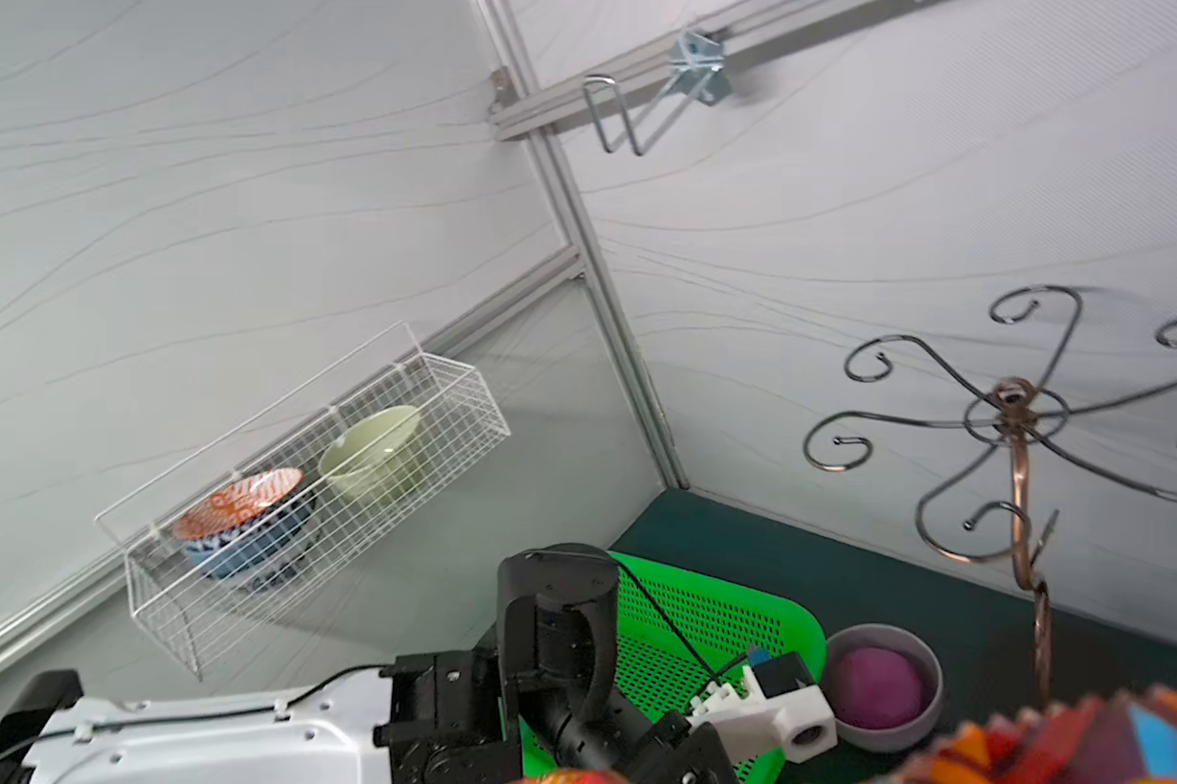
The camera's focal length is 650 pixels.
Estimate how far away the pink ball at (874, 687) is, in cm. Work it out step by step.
Physical size ≈ 7.3 cm
Opposite edges: (872, 647), (877, 728)
Apparent size = √((877 − 872)² + (728 − 647)²) = 81 px
Distance = focal length × physical size ÷ apparent size = 650 × 7.3 ÷ 81 = 58.6 cm
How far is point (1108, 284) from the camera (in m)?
0.481
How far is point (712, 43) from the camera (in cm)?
52.4
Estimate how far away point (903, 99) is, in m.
0.512
